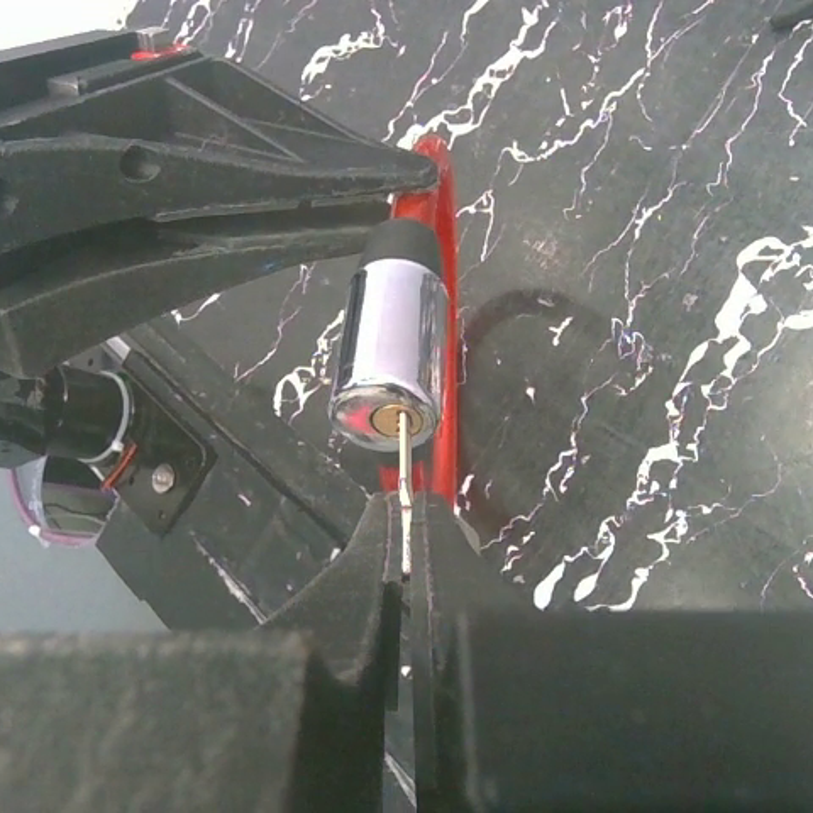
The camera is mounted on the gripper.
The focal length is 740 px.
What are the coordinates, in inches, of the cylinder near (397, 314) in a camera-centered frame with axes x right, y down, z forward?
(-0.2, -0.9, 6.4)
